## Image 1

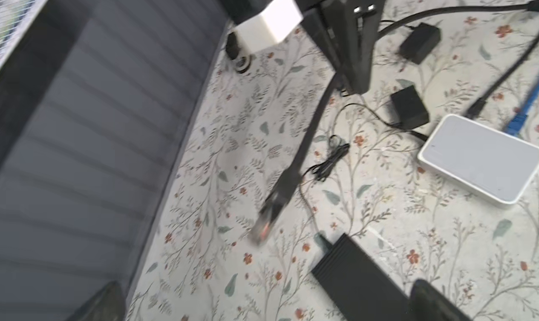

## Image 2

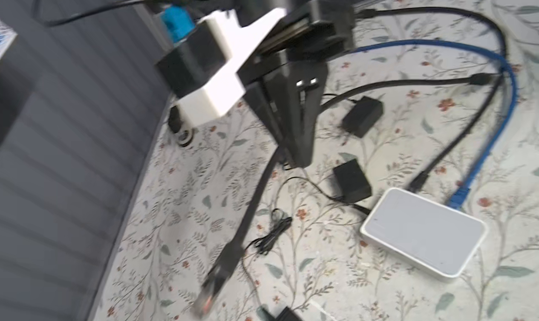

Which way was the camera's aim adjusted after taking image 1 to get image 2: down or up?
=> up
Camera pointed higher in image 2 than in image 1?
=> yes
